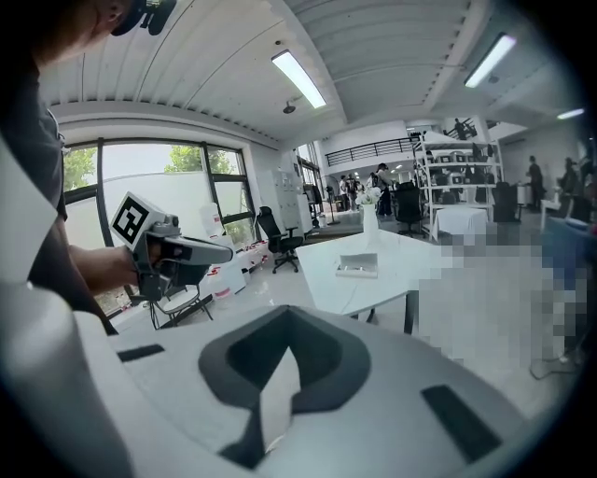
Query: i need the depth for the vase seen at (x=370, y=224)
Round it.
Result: 3 ft
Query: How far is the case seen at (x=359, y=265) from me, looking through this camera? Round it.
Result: 2 ft
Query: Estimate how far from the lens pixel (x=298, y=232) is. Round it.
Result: 11 ft
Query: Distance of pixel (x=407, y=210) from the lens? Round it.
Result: 8 ft
